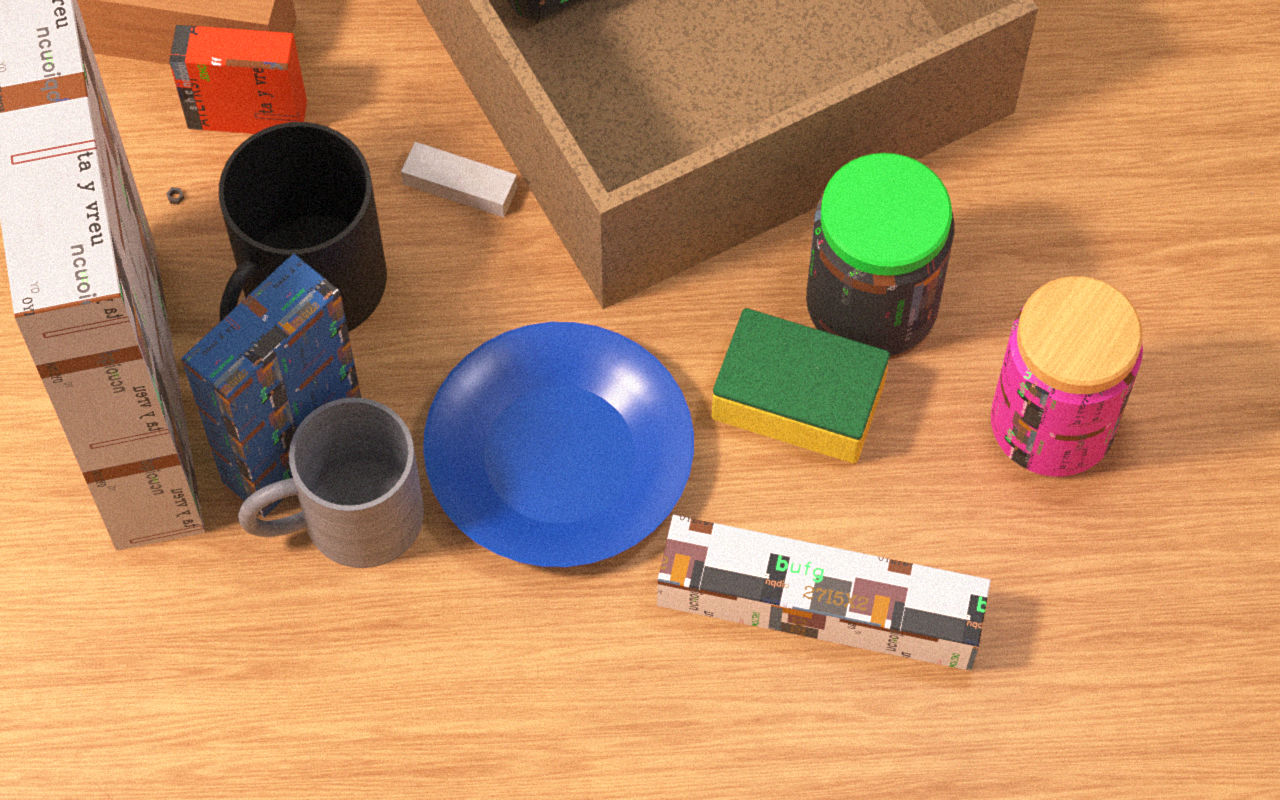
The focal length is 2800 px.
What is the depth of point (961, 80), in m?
1.723
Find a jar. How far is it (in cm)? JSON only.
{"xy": [880, 252], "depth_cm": 162.1}
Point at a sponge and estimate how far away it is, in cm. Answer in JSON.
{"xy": [799, 385], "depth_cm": 167.0}
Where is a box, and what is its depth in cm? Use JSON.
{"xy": [90, 277], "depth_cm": 140.6}
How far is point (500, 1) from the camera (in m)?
1.835
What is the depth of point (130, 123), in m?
1.797
